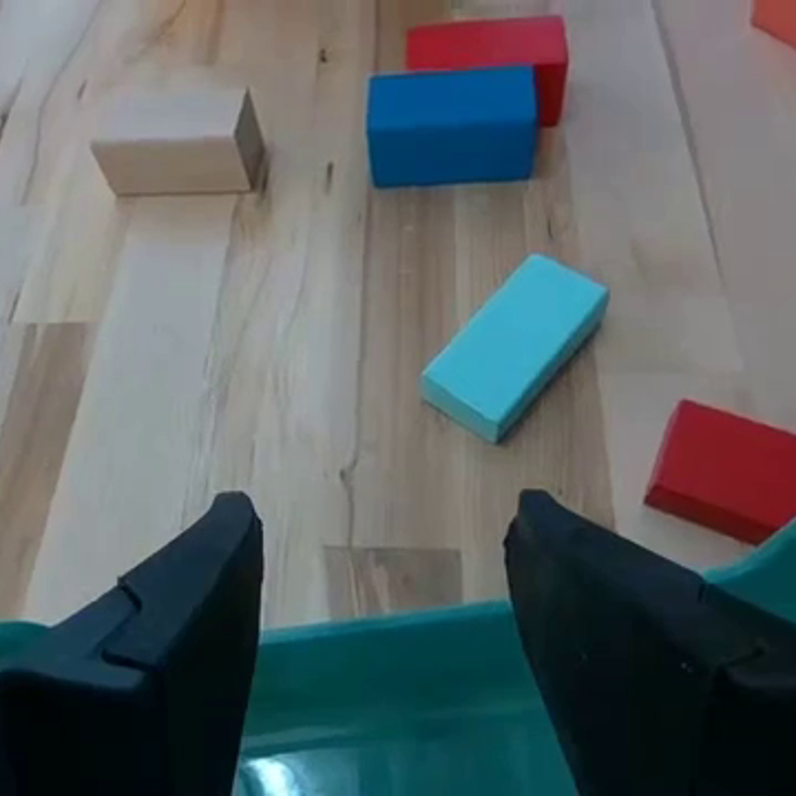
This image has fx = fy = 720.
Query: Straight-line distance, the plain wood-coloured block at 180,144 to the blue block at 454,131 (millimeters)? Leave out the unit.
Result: 103
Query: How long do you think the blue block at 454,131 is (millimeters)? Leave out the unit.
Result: 59
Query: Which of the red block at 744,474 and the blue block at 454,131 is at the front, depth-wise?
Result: red block
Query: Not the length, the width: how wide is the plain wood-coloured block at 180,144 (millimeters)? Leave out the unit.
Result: 41
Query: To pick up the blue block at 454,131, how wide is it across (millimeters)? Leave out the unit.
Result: 39
